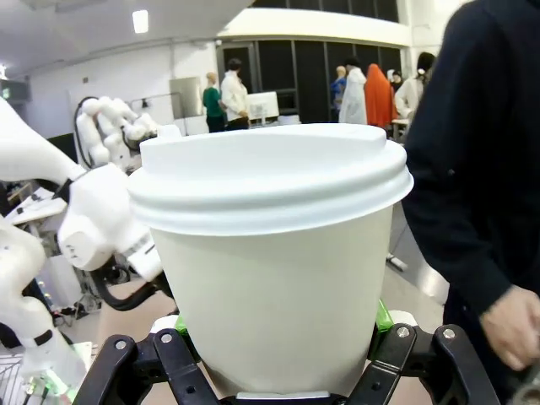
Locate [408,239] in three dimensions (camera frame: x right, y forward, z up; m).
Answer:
(1.262, 2.609, -0.281)

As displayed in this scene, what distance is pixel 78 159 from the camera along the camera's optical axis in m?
2.43

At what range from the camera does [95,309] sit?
81.27 inches

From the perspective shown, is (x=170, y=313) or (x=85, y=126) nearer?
(x=170, y=313)

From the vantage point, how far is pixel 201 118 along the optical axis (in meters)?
5.79

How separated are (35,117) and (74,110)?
0.92 m

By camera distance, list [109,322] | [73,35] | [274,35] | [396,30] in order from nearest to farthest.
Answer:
[109,322]
[73,35]
[274,35]
[396,30]

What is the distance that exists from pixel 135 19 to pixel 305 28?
371.6cm

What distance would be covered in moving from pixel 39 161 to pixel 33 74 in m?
6.39

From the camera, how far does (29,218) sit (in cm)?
164.4

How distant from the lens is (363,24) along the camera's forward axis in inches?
238.32

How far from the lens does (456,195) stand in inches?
14.09

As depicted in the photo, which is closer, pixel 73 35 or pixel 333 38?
pixel 73 35

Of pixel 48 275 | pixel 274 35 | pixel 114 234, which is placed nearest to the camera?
pixel 114 234

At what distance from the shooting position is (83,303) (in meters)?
2.03

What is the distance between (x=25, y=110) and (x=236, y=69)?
431.3 centimetres

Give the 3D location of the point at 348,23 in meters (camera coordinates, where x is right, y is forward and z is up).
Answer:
(1.761, 5.955, 4.206)

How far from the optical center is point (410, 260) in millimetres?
2295

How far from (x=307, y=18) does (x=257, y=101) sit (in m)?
2.66

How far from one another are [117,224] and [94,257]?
77 millimetres

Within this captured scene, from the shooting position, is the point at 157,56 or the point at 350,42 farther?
the point at 350,42

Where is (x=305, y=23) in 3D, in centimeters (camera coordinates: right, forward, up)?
(75.4, 570.9, 394.7)

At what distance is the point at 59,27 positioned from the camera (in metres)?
2.57
